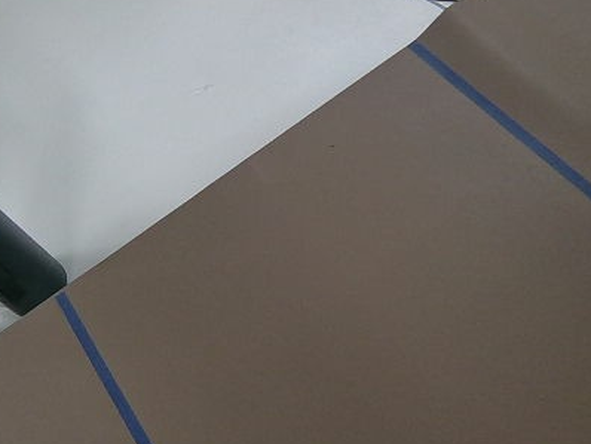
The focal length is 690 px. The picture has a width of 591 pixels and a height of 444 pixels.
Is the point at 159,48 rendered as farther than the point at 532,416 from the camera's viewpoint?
Yes

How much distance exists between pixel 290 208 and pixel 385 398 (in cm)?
18.8

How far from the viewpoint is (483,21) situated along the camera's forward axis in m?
0.670

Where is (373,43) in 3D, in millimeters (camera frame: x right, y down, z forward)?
(89, -205, 823)

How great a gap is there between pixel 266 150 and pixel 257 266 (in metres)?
0.118

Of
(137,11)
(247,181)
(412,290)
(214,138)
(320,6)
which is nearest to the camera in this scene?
(412,290)

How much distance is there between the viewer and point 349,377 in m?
0.525

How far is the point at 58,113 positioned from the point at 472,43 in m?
0.503

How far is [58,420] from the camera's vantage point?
1.806ft

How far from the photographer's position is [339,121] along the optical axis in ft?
2.117

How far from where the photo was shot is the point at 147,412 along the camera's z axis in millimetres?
541

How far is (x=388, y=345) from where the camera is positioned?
1.748ft

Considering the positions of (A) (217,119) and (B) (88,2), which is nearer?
(A) (217,119)

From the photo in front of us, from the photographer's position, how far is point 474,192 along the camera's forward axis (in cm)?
58.3

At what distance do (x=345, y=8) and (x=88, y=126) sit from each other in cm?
34.2

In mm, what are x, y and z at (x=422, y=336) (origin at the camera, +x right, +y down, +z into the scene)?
(98, 88, 531)

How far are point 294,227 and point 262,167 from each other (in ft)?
0.240

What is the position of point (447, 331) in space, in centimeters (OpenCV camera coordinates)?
(11.6, 8.4, 52.9)

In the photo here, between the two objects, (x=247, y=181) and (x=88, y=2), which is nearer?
(x=247, y=181)

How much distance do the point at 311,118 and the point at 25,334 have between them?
0.325 m

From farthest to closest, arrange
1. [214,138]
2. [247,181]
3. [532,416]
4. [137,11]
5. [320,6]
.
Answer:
1. [137,11]
2. [320,6]
3. [214,138]
4. [247,181]
5. [532,416]

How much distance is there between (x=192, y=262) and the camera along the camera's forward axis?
60.1 centimetres

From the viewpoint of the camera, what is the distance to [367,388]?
0.519 meters
